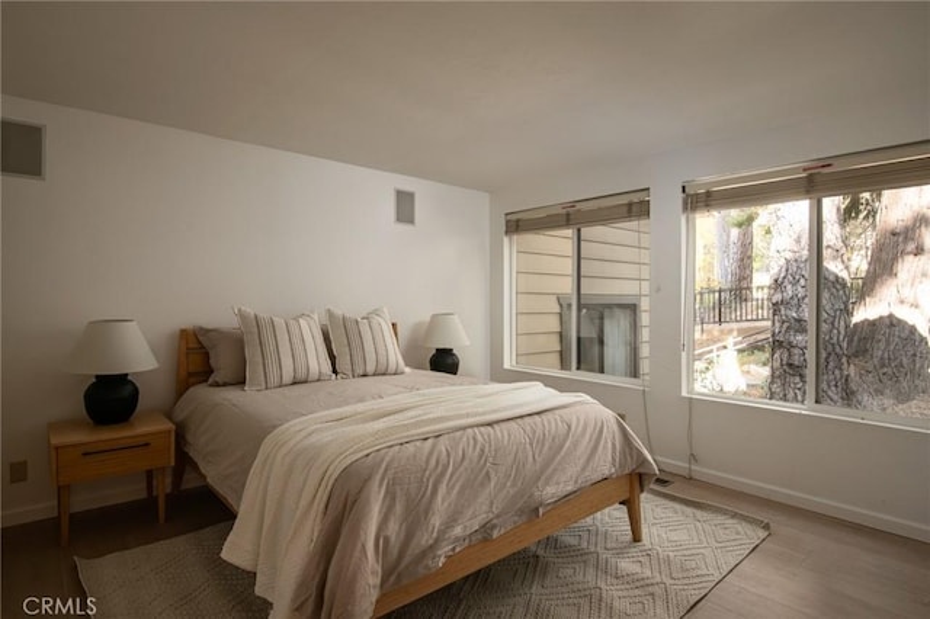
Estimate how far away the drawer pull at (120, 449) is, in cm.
256.8
